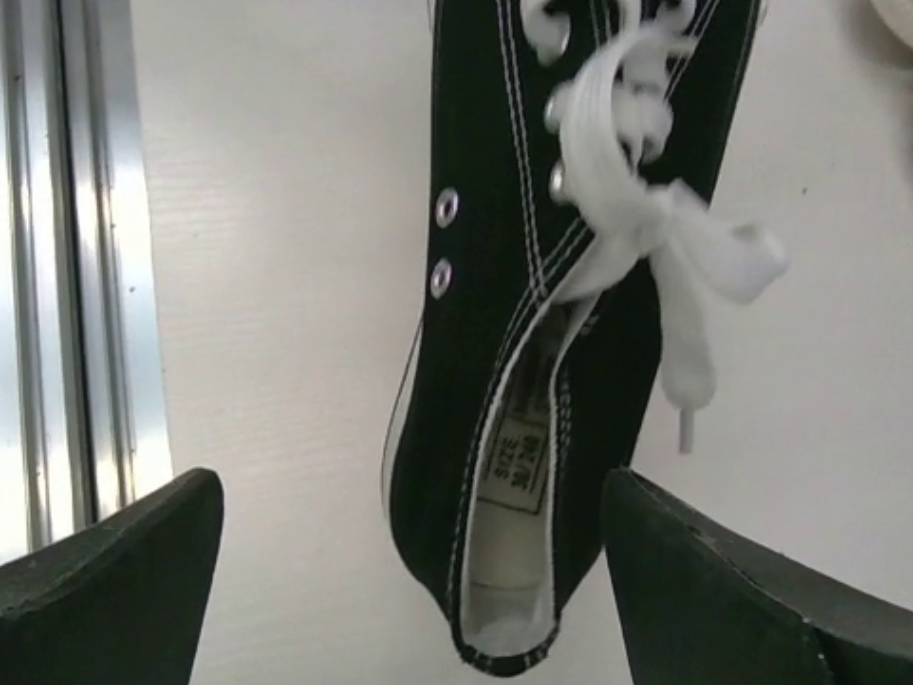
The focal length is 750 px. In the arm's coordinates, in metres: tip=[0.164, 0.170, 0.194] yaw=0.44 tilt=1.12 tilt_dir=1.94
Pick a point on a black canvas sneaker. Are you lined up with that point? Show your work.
Black canvas sneaker: pixel (591, 48)
Going straight down, the gripper lands at: (398, 501)
Gap right in the picture ≈ 0.029 m
Gap up in the picture ≈ 0.080 m
Picture right, in the arm's axes = (cos(yaw), sin(yaw)) = (cos(0.44), sin(0.44)) = (0.905, 0.426)
Picture up, in the arm's axes = (-sin(yaw), cos(yaw)) = (-0.426, 0.905)
Move = gap right · picture right + gap up · picture up = 0.029 · (0.905, 0.426) + 0.080 · (-0.426, 0.905) = (-0.008, 0.085) m
Target = tip + move = (0.164, 0.170) + (-0.008, 0.085) = (0.156, 0.255) m
Distance to move = √((-0.008)² + 0.085²) = 0.085 m
Lined up (within 0.02 m)? 0.085 ≥ 0.02, so no
